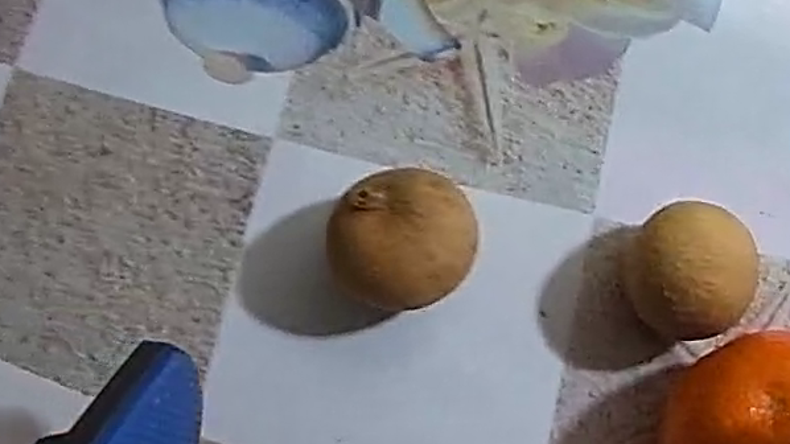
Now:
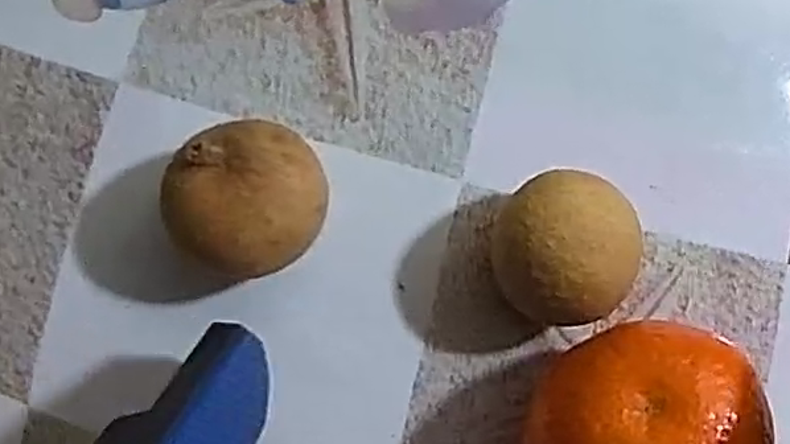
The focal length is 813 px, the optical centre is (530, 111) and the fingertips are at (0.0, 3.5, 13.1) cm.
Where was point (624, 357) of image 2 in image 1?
[748, 361]
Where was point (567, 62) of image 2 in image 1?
[681, 104]
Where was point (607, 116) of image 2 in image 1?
[719, 151]
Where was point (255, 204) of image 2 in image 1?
[420, 243]
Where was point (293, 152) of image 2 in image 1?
[450, 196]
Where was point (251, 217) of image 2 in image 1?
[416, 255]
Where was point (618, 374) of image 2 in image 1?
[744, 377]
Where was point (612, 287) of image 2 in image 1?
[735, 302]
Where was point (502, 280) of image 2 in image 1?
[636, 301]
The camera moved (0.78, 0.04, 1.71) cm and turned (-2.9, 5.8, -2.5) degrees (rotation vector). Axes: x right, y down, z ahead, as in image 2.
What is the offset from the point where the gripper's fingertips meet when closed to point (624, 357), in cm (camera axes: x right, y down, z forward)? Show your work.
In image 1: (748, 361)
Lens distortion: too large to triangulate
Depth ≈ 11.6 cm
Right of the camera = (x - centre x) * depth / focal length = (624 - 530) * 11.6 / 813 = 1.3 cm
Down from the camera = (y - centre y) * depth / focal length = (357 - 111) * 11.6 / 813 = 3.5 cm
From the fingertips = (right, down, depth) - fingertips = (1.3, 3.5, 11.6) - (0.0, 3.5, 13.1) = (1.3, 0.0, -1.5) cm
Between the fingers? yes
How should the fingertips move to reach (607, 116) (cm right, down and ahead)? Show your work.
In image 1: (719, 151)
Lens distortion: too large to triangulate
Depth ≈ 15.4 cm
Right of the camera = (x - centre x) * depth / focal length = (607 - 530) * 15.4 / 813 = 1.5 cm
Down from the camera = (y - centre y) * depth / focal length = (116 - 111) * 15.4 / 813 = 0.1 cm
From the fingertips = (right, down, depth) - fingertips = (1.5, 0.1, 15.4) - (0.0, 3.5, 13.1) = (1.5, -3.4, 2.3) cm
Between the fingers? no
